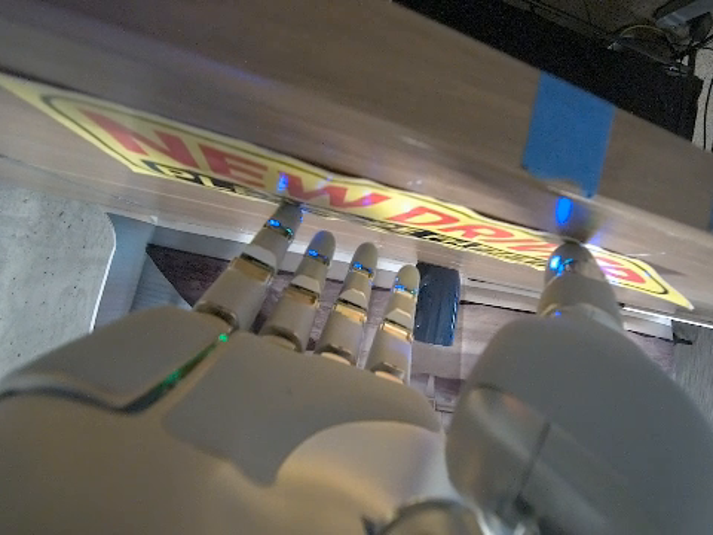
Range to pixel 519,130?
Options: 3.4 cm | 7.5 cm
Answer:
7.5 cm
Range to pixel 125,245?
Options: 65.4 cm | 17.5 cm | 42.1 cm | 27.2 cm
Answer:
65.4 cm
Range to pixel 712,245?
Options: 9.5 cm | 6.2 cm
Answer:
9.5 cm
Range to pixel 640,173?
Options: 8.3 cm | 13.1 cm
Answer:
8.3 cm
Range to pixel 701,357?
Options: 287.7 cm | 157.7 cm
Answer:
157.7 cm
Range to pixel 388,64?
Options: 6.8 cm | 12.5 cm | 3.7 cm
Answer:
6.8 cm
